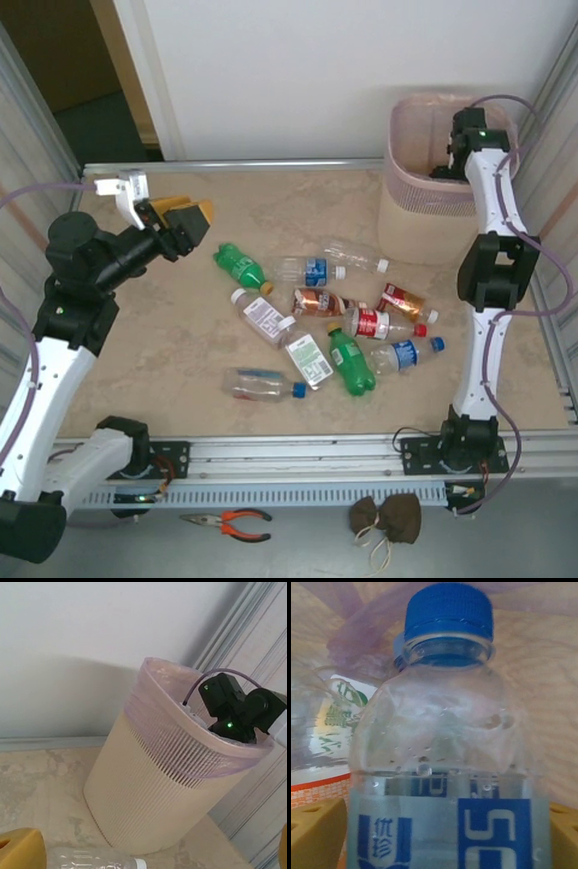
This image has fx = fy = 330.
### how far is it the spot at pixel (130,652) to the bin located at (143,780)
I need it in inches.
15.7 in

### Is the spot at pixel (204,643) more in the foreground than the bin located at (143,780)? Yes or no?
no

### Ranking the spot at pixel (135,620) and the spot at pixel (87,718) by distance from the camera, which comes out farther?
the spot at pixel (87,718)

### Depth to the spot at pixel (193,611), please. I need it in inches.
34.3 in

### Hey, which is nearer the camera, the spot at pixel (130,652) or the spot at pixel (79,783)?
the spot at pixel (79,783)

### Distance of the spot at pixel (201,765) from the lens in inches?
19.7 in

